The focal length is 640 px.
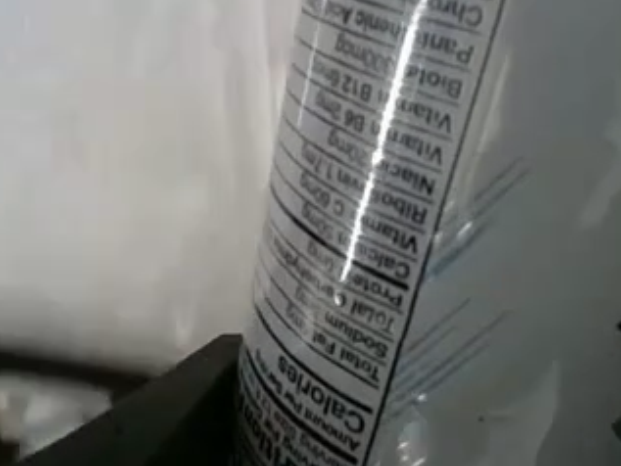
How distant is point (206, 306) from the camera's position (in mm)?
220

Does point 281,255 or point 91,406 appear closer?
point 281,255

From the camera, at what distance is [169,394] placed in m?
0.081

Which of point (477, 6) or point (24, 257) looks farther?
point (24, 257)

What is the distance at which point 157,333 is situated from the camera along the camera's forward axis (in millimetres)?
232

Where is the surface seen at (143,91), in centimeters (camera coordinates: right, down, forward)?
(-4.6, -3.9, 18.0)

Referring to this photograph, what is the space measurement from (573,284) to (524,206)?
0.010 meters

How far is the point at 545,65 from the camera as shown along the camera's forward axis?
0.205ft

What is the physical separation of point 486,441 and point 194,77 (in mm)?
132

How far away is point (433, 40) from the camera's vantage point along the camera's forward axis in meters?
0.066

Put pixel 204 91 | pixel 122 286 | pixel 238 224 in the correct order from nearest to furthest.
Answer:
pixel 204 91 < pixel 238 224 < pixel 122 286

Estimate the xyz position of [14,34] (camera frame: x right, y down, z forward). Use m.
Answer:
(-0.081, -0.055, 0.179)

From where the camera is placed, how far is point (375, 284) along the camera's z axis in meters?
0.073

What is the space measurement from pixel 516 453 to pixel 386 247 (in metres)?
0.029

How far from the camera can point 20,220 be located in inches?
8.50

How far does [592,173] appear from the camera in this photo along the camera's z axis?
64mm

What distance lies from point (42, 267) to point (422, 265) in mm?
188

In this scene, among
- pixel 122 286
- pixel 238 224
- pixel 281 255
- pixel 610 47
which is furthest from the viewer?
pixel 122 286

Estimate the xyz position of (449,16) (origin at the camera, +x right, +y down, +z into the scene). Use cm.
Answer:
(1.4, -2.2, 6.5)

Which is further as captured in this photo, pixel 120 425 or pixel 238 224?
pixel 238 224

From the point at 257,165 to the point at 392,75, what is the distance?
11.9 cm

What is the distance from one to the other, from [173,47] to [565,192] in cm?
13.1

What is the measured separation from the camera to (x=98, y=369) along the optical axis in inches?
9.79
